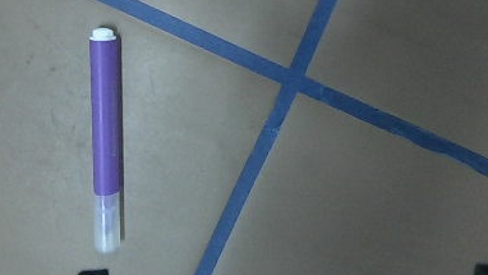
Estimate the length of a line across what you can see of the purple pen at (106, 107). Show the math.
Real size ≈ 13.7 cm
Edges: (104, 28), (110, 251)
Apparent size = √((110 − 104)² + (251 − 28)²) = 223 px
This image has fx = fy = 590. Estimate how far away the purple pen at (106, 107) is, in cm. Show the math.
Distance from the camera = focal length × real size / apparent size = 590 × 13.7 / 223 = 36.2 cm
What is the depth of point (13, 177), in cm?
36.6
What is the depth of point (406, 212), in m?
0.36
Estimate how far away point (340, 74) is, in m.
0.35
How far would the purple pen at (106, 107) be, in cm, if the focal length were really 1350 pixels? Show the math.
Distance from the camera = focal length × real size / apparent size = 1350 × 13.7 / 223 = 82.9 cm
